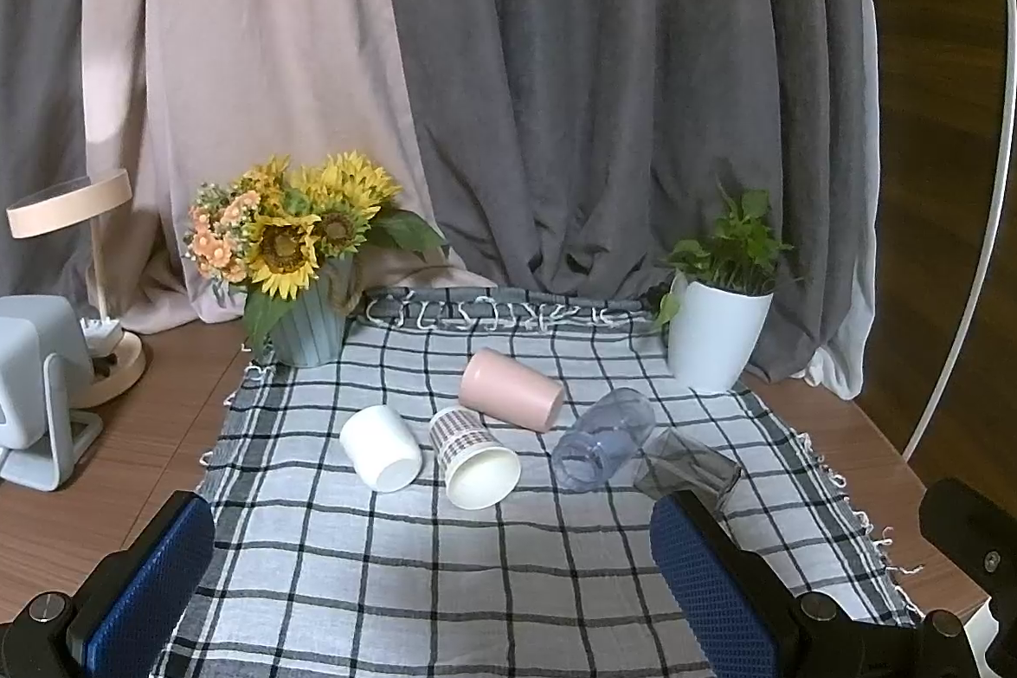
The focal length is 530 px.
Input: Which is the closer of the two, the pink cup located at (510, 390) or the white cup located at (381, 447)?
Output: the white cup
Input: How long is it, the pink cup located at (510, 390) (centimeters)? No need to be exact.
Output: ~12 cm
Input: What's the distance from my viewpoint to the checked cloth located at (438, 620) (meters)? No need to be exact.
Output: ~0.39 m
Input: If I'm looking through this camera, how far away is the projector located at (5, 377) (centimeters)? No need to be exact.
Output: ~40 cm
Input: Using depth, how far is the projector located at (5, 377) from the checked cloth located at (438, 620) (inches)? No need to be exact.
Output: ~18 in
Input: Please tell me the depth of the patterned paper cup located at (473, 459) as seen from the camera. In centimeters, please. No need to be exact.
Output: ~48 cm
